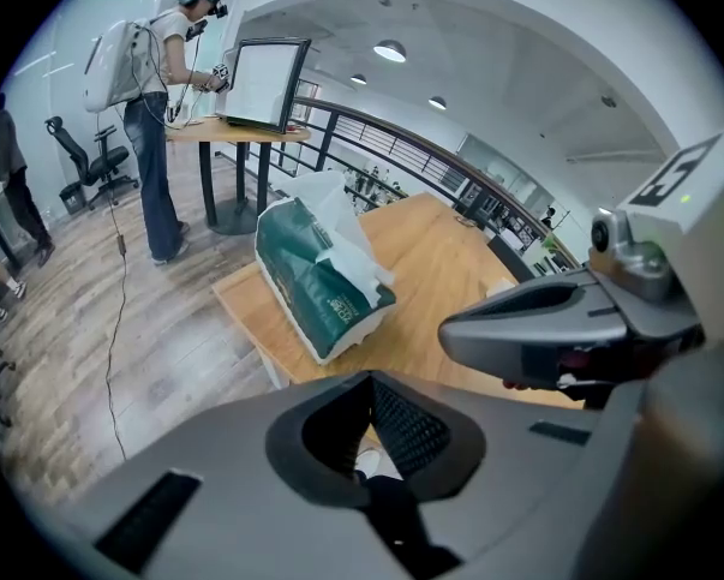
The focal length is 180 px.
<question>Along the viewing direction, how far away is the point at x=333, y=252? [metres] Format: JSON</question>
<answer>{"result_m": 0.134}</answer>
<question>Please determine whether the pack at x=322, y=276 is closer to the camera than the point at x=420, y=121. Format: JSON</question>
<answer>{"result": true}</answer>
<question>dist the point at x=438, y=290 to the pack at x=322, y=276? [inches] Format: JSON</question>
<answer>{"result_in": 10.6}</answer>
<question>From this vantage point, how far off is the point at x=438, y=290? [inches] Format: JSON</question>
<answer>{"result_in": 13.4}</answer>
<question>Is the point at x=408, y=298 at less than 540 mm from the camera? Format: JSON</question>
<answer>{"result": true}</answer>
